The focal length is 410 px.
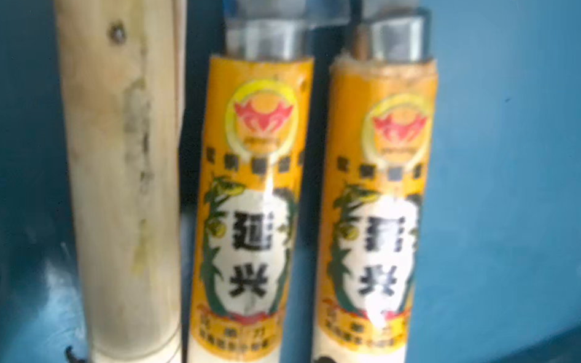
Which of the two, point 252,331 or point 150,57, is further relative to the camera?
point 252,331

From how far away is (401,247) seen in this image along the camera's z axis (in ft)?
0.33

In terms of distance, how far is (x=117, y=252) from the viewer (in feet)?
0.26

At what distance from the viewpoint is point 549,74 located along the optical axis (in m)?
0.13

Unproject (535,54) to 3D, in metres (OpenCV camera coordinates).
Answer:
(0.062, -0.032, 0.123)

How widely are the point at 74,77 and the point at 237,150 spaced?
33mm

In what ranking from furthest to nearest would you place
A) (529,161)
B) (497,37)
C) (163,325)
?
1. (529,161)
2. (497,37)
3. (163,325)

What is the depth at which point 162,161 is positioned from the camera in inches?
2.97

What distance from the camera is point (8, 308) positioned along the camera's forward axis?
88 mm

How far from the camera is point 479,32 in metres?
0.11

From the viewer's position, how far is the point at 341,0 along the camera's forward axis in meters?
0.08

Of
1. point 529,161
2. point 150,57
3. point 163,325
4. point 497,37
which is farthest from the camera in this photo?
point 529,161

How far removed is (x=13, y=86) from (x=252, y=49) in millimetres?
49

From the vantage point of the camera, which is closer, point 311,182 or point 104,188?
point 104,188

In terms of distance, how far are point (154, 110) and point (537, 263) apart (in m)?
0.14

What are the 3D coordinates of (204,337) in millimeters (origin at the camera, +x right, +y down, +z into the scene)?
(-21, 34, 97)

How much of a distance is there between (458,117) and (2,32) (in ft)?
0.37

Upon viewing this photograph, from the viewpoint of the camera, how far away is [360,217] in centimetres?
9.7

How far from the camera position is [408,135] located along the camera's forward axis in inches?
3.57

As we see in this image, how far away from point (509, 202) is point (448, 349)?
0.06 meters

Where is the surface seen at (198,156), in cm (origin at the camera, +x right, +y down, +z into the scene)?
(-2.1, -0.5, 9.2)
